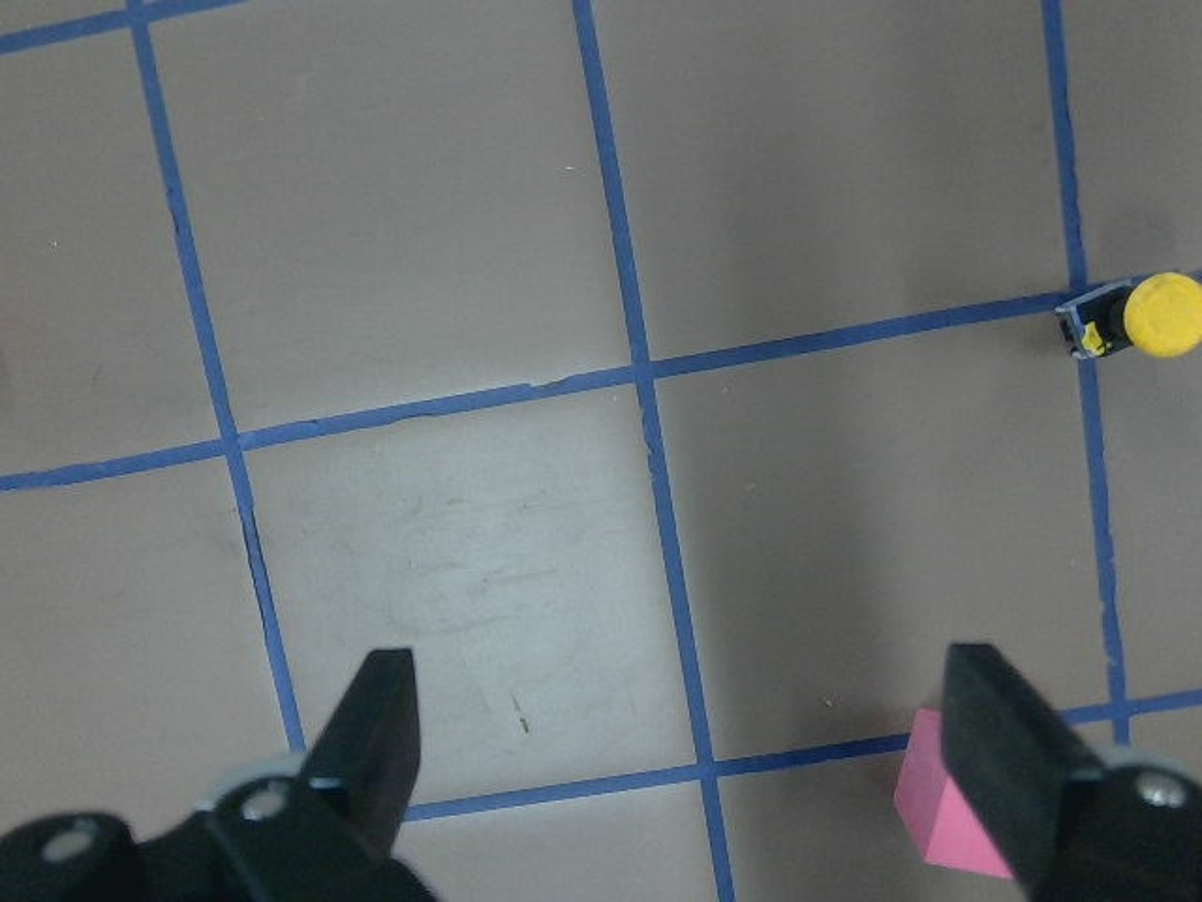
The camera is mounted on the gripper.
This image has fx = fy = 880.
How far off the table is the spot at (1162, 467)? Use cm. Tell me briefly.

Measured up from the table, the spot at (1162, 467) is at 0.0 centimeters.

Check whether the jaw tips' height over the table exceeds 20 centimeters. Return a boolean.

true

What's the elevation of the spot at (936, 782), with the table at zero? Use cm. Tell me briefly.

Measured up from the table, the spot at (936, 782) is at 4.9 centimeters.

